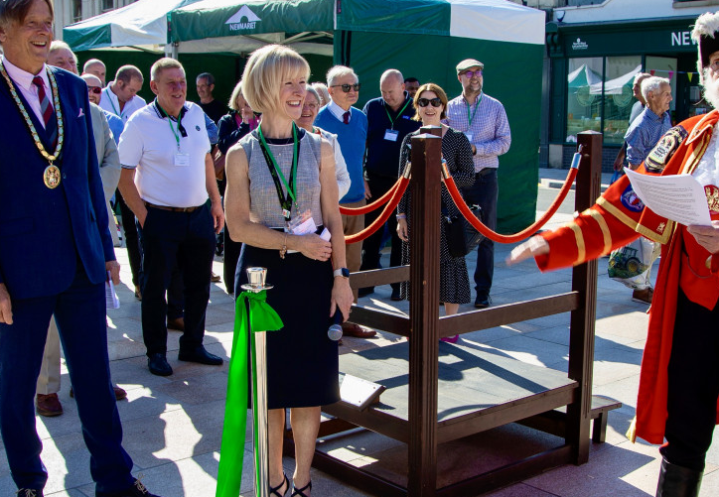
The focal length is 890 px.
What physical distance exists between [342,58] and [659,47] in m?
13.3

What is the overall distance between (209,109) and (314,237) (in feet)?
22.4

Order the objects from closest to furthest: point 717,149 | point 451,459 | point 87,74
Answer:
point 717,149, point 451,459, point 87,74

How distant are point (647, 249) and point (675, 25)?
15213mm

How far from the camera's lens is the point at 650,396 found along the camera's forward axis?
301cm

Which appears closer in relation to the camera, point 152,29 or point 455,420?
point 455,420

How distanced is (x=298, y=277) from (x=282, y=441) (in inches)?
30.6

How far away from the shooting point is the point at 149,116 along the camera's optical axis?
18.1ft

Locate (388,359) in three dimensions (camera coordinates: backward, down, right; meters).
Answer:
(-4.59, 0.58, 0.15)

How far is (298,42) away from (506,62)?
330 cm

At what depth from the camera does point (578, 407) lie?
4050 millimetres

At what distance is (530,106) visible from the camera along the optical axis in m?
11.1

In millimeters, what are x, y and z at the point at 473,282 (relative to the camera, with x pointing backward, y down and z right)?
(-8692, 333, 1120)

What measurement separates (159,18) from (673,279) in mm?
8984

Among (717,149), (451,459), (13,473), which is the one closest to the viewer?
(717,149)

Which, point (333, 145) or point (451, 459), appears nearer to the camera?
point (333, 145)

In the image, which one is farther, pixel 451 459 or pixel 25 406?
pixel 451 459

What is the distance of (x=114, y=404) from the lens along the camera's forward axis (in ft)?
11.8

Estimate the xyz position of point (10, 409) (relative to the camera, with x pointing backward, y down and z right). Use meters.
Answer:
(-3.39, 0.61, -1.33)

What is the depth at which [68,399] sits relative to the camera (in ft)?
16.5

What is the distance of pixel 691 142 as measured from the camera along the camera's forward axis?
3026 mm

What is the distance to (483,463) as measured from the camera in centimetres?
414

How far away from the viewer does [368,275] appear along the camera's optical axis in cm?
429
